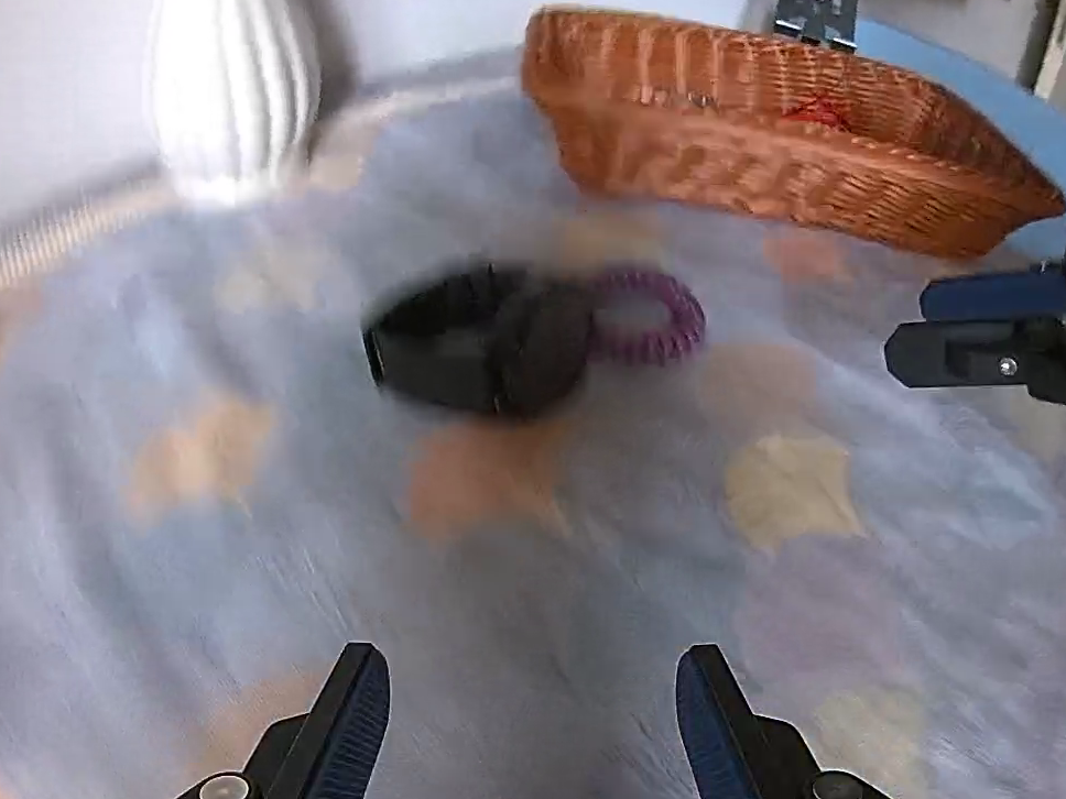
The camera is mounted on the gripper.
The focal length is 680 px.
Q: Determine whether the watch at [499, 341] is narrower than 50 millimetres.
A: Nope
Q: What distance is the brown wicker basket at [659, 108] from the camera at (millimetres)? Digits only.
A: 245
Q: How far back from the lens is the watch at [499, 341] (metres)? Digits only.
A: 0.189
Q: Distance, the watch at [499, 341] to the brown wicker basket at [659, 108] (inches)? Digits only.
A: 5.5
